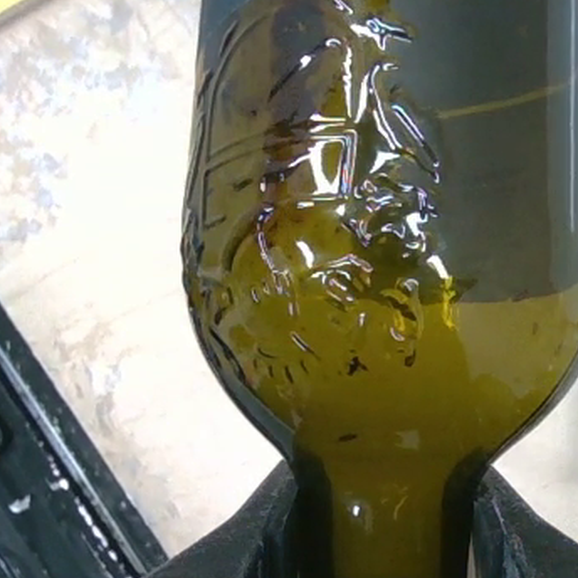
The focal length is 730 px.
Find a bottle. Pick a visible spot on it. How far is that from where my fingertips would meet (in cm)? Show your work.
Where the fingertips would meet: at (386, 471), depth ≈ 15.0 cm
Bottle: at (399, 204), depth ≈ 11.3 cm
Forward = object depth - fingertip depth = 11.3 - 15.0 = -3.7 cm
Right of the fingertips ≈ 0.2 cm
Down from the fingertips ≈ -4.5 cm
Straight-line distance = √(forward² + right² + down²) = √((-3.7)² + 0.2² + (-4.5)²) = 5.8 cm
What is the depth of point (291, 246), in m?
0.115
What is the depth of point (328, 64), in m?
0.115
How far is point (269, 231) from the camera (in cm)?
11.6
